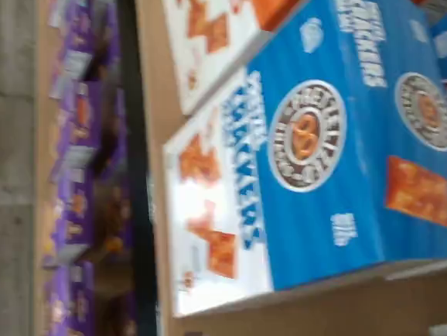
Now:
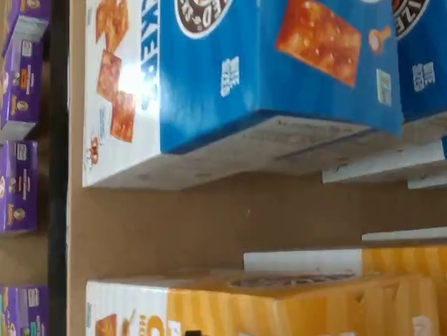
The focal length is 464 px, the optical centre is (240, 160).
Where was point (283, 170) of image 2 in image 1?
hidden
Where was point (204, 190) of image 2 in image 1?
[281, 305]
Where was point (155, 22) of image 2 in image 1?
[249, 174]
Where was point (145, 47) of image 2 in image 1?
[242, 195]
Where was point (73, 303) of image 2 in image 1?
out of view
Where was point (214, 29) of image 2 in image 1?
[319, 186]
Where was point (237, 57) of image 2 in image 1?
[350, 214]
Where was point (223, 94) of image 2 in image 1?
[337, 244]
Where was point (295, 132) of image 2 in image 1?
[400, 267]
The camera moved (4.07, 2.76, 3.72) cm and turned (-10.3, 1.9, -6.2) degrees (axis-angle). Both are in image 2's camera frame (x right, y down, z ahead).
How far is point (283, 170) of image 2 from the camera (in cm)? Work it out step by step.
Match in image 1: hidden, so can't triangulate
Estimated depth: about 39.2 cm
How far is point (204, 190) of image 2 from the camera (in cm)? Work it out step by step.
Match in image 1: (281, 305)
Lens distortion: small
Corrected for the turn = (281, 305) rotated by (10.3, -1.9, 6.2) degrees = (253, 220)
Parallax in x = 253 - 204 = 49 px
Pixels from centre = 253 - 240 = 13 px
Depth = (focal length * move right - pixels from centre * move ahead) / parallax = (464 * 4.07 - 13 * 3.72) / 49 = (1888.48 - 48.36) / 49 = 1840.12 / 49 = 37.6 cm
